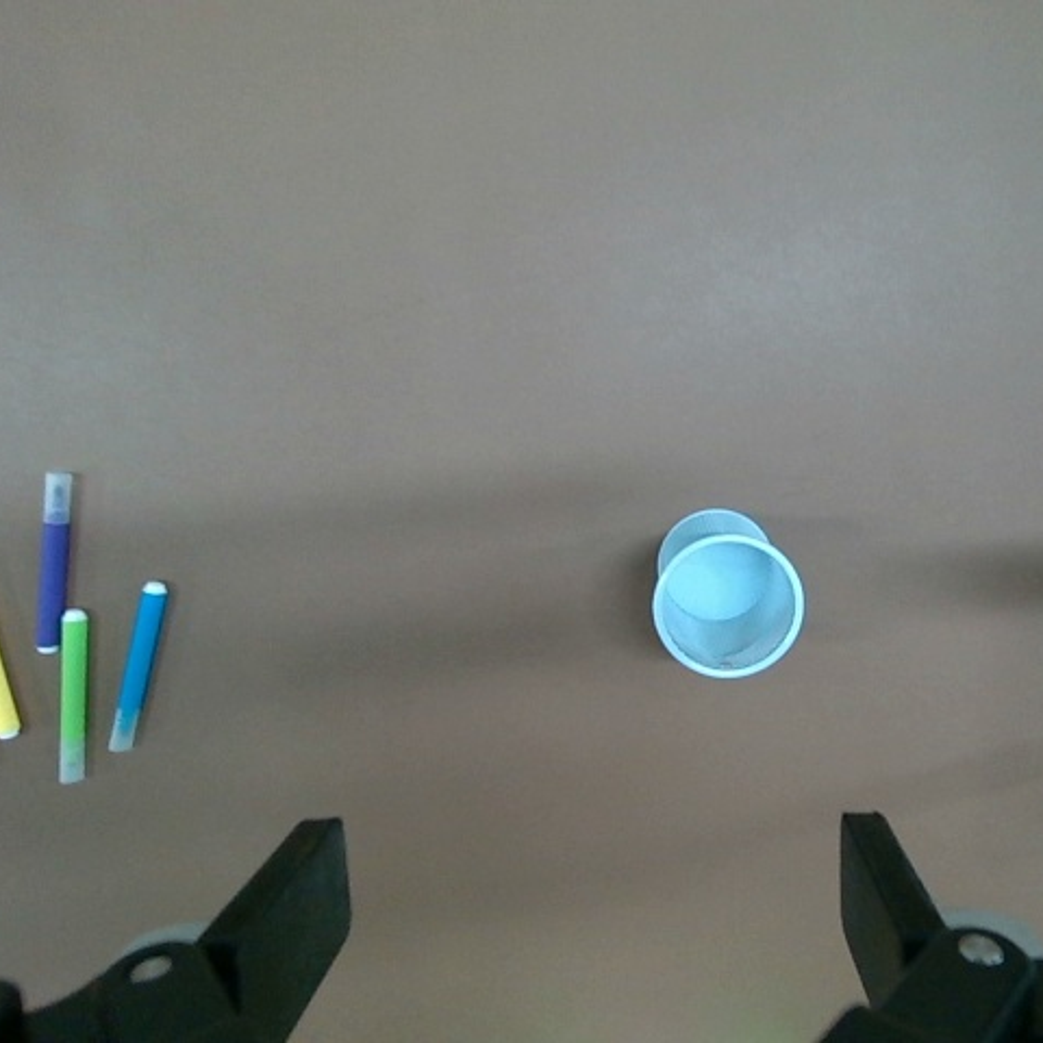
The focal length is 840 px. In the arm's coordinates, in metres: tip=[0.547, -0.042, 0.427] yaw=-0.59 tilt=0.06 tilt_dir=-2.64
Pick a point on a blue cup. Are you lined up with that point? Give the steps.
Blue cup: pixel (729, 596)
Spot straight below the gripper: (646, 505)
Offset right in the picture: about 0.058 m
Offset up in the picture: about -0.063 m
Picture right, in the arm's axes = (cos(yaw), sin(yaw)) = (cos(-0.59), sin(-0.59)) = (0.831, -0.556)
Picture up, in the arm's axes = (-sin(yaw), cos(yaw)) = (0.556, 0.831)
Move = offset right * picture right + offset up * picture up = 0.058 * (0.831, -0.556) + (-0.063) * (0.556, 0.831) = (0.013, -0.085) m
Target = tip + move = (0.547, -0.042) + (0.013, -0.085) = (0.560, -0.127) m
Distance to move = sqrt(0.013^2 + (-0.085)^2) = 0.086 m
Lined up (within 0.02 m)? 0.086 >= 0.02, so no
